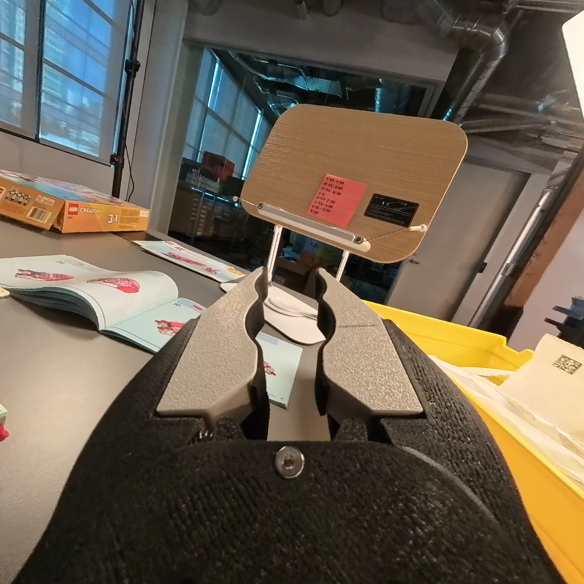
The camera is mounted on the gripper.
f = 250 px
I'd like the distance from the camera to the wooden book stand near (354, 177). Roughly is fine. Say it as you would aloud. four hundred five millimetres
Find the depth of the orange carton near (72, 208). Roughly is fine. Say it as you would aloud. four hundred forty-four millimetres
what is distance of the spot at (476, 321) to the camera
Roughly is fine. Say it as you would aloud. three thousand four hundred eight millimetres
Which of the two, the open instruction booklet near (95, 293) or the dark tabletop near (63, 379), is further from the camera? the open instruction booklet
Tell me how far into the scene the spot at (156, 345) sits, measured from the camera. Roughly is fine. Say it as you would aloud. two hundred forty-two millimetres
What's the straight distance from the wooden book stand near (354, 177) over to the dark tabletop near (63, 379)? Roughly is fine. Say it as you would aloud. four hundred thirty-three millimetres
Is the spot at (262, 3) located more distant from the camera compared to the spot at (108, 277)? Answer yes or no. yes
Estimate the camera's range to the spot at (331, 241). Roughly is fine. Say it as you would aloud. three hundred ninety-four millimetres
